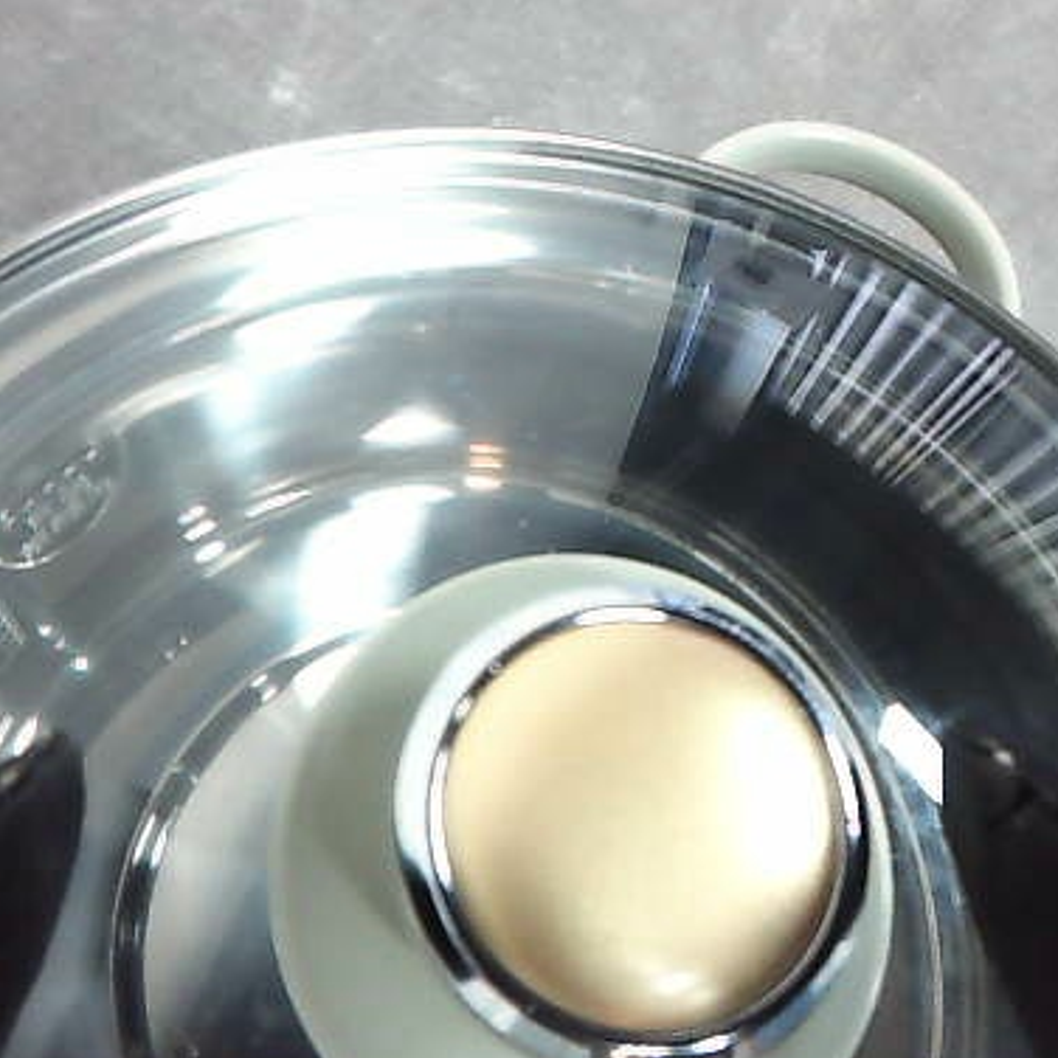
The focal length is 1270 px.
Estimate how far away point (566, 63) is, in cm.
39.7
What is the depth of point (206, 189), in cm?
20.8
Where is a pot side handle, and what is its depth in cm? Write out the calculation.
Pixel: (859, 173)
Edge pixels: (749, 127), (1011, 258)
Span in the image = √((1011 - 749)² + (258 - 127)²) = 293 px
True span ≈ 5.6 cm
Depth = focal length × true span / span in the image = 1270 × 5.6 / 293 = 24.3 cm
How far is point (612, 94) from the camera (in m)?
0.395
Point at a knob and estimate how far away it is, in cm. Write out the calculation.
Pixel: (640, 856)
Edge pixels: (495, 678), (790, 973)
Span in the image = √((790 - 495)² + (973 - 678)²) = 417 px
True span ≈ 3.9 cm
Depth = focal length × true span / span in the image = 1270 × 3.9 / 417 = 11.9 cm
